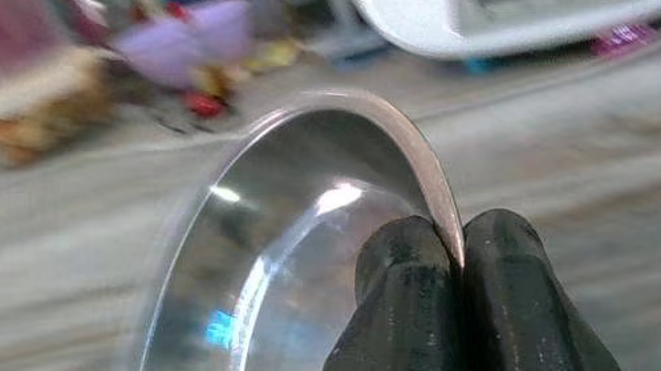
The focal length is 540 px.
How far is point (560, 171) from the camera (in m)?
0.26
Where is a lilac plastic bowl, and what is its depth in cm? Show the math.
Pixel: (165, 48)
Opposite edges: (134, 68), (251, 21)
Size in the image = √((251 − 134)² + (68 − 21)²) = 126 px
Physical size ≈ 12.1 cm
Distance from the camera = focal length × physical size ÷ size in the image = 540 × 12.1 ÷ 126 = 51.9 cm
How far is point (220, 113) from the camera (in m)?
0.46
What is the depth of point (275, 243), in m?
0.18
